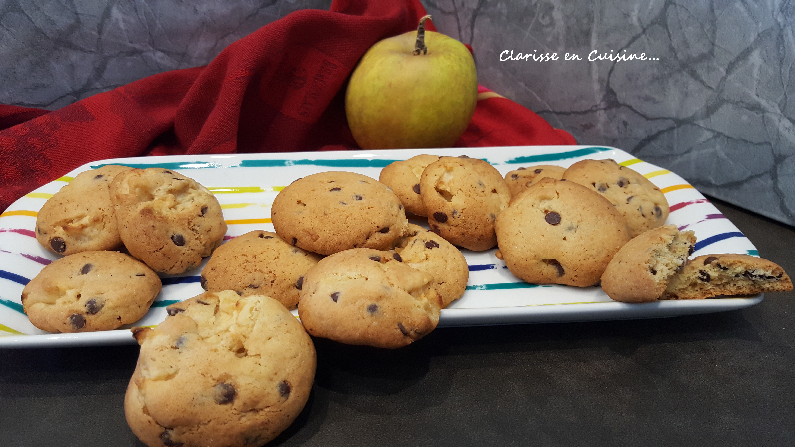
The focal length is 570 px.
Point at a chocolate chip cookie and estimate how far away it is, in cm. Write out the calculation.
Location: (368, 299)
Endpoints: (301, 293), (441, 307)
Size in the image = √((441 − 301)² + (307 − 293)²) = 141 px
True size ≈ 5.5 cm
Depth = focal length × true size ÷ size in the image = 570 × 5.5 ÷ 141 = 22.2 cm
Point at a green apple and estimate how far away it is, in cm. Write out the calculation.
Location: (412, 92)
Endpoints: (348, 124), (474, 60)
Size in the image = √((474 − 348)² + (124 − 60)²) = 141 px
True size ≈ 9.3 cm
Depth = focal length × true size ÷ size in the image = 570 × 9.3 ÷ 141 = 37.6 cm
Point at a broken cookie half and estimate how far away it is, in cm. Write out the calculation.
Location: (647, 264)
Endpoints: (607, 295), (692, 231)
Size in the image = √((692 − 607)² + (295 − 231)²) = 106 px
True size ≈ 4.5 cm
Depth = focal length × true size ÷ size in the image = 570 × 4.5 ÷ 106 = 24.2 cm
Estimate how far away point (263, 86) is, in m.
0.386
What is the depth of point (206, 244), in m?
0.270
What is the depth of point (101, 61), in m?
0.421
